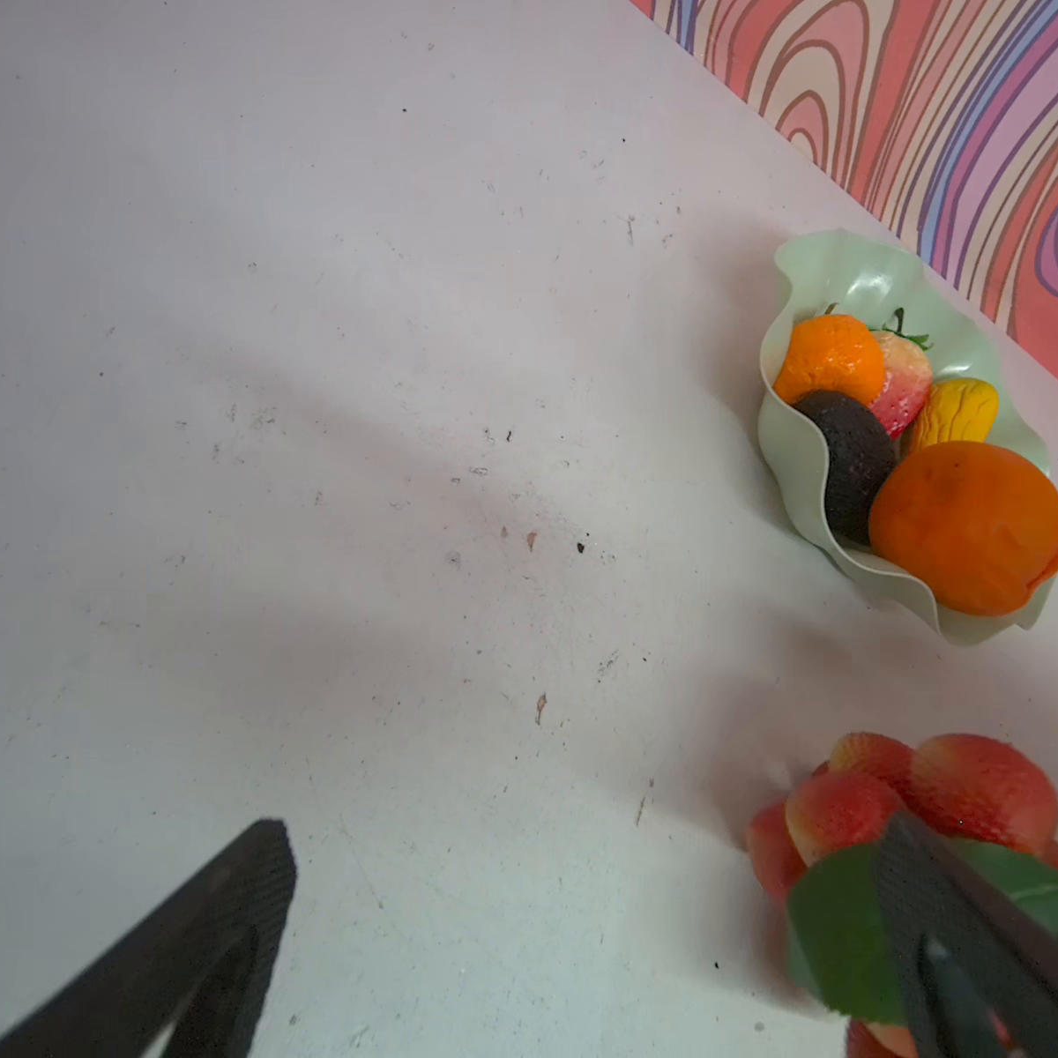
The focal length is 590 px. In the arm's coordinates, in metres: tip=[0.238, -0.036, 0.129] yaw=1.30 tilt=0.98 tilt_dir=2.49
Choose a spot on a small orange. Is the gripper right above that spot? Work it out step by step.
Small orange: pixel (972, 523)
Spot straight below the gripper: (386, 830)
Error right in the picture ≈ 0.221 m
Error up in the picture ≈ 0.110 m
Picture right, in the arm's axes = (cos(yaw), sin(yaw)) = (cos(1.30), sin(1.30)) = (0.267, 0.964)
Picture up, in the arm's axes = (-sin(yaw), cos(yaw)) = (-0.964, 0.267)
Move = error right × picture right + error up × picture up = 0.221 × (0.267, 0.964) + 0.110 × (-0.964, 0.267) = (-0.047, 0.242) m
New position = tip + move = (0.238, -0.036) + (-0.047, 0.242) = (0.191, 0.206) m
Length of the move = √((-0.047)² + 0.242²) = 0.247 m
Lined up (within 0.02 m)? 0.247 ≥ 0.02, so no
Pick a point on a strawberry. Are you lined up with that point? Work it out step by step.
Strawberry: pixel (984, 795)
Spot straight below the gripper: (386, 830)
Error right in the picture ≈ 0.164 m
Error up in the picture ≈ 0.007 m
Picture right, in the arm's axes = (cos(yaw), sin(yaw)) = (cos(1.30), sin(1.30)) = (0.267, 0.964)
Picture up, in the arm's axes = (-sin(yaw), cos(yaw)) = (-0.964, 0.267)
Move = error right × picture right + error up × picture up = 0.164 × (0.267, 0.964) + 0.007 × (-0.964, 0.267) = (0.037, 0.160) m
New position = tip + move = (0.238, -0.036) + (0.037, 0.160) = (0.275, 0.124) m
Length of the move = √(0.037² + 0.160²) = 0.164 m
Lined up (within 0.02 m)? 0.164 ≥ 0.02, so no
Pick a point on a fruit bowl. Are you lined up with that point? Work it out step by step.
Fruit bowl: pixel (837, 266)
Spot straight below the gripper: (386, 830)
Error right in the picture ≈ 0.211 m
Error up in the picture ≈ 0.270 m
Picture right, in the arm's axes = (cos(yaw), sin(yaw)) = (cos(1.30), sin(1.30)) = (0.267, 0.964)
Picture up, in the arm's axes = (-sin(yaw), cos(yaw)) = (-0.964, 0.267)
Move = error right × picture right + error up × picture up = 0.211 × (0.267, 0.964) + 0.270 × (-0.964, 0.267) = (-0.204, 0.275) m
New position = tip + move = (0.238, -0.036) + (-0.204, 0.275) = (0.034, 0.239) m
Length of the move = √((-0.204)² + 0.275²) = 0.342 m
Lined up (within 0.02 m)? 0.342 ≥ 0.02, so no
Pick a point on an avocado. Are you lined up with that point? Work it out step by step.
Avocado: pixel (860, 446)
Spot straight below the gripper: (386, 830)
Error right in the picture ≈ 0.207 m
Error up in the picture ≈ 0.160 m
Picture right, in the arm's axes = (cos(yaw), sin(yaw)) = (cos(1.30), sin(1.30)) = (0.267, 0.964)
Picture up, in the arm's axes = (-sin(yaw), cos(yaw)) = (-0.964, 0.267)
Move = error right × picture right + error up × picture up = 0.207 × (0.267, 0.964) + 0.160 × (-0.964, 0.267) = (-0.099, 0.242) m
New position = tip + move = (0.238, -0.036) + (-0.099, 0.242) = (0.139, 0.206) m
Length of the move = √((-0.099)² + 0.242²) = 0.261 m
Lined up (within 0.02 m)? 0.261 ≥ 0.02, so no
